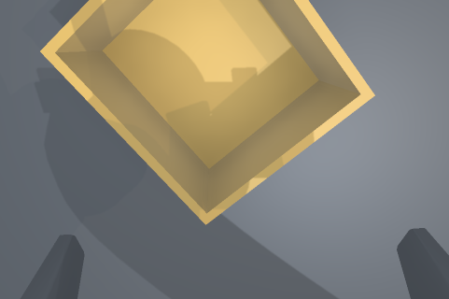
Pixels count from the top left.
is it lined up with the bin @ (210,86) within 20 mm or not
no
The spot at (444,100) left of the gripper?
no
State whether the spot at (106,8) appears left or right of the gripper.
left
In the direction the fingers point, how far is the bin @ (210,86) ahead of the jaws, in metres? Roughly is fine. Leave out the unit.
0.14
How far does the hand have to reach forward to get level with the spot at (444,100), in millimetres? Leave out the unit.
133
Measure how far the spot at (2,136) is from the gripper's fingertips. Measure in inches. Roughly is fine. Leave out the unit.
8
